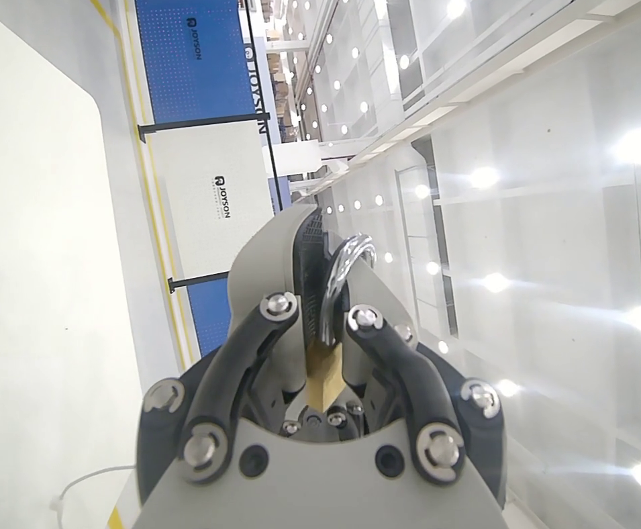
1. What's the z-distance of the surface at 580,33 from the camera?
A: 4 feet
B: 20 feet
C: 7 feet
D: 12 feet
D
2. What distance is the surface at 535,452 from the camera at?
A: 13 feet
B: 21 feet
C: 34 feet
B
3. Which is farther away in this picture, the surface at 207,49 or the surface at 591,217?
A: the surface at 207,49
B: the surface at 591,217
B
4. Where along the depth axis is the surface at 510,370, counting from the camera?
A: 6 feet
B: 21 feet
C: 3 feet
D: 11 feet
B
5. The surface at 612,380 is less than 9.2 feet from camera, true?
A: No
B: Yes
A
6. Tell me the distance between the surface at 612,380 and the surface at 207,49.
A: 22 feet
B: 12 feet
C: 43 feet
D: 82 feet
A
7. How far is the surface at 627,98 from where the picture was taken?
A: 12 feet
B: 55 feet
C: 25 feet
D: 120 feet
A
